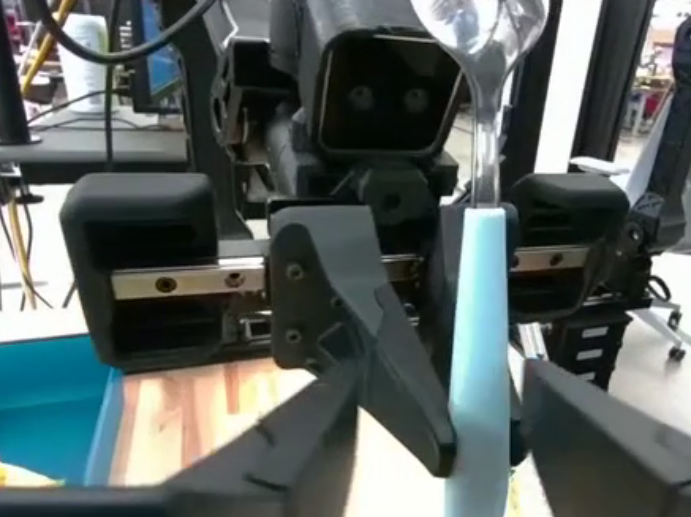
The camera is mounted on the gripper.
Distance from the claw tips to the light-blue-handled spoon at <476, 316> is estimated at 15 mm.
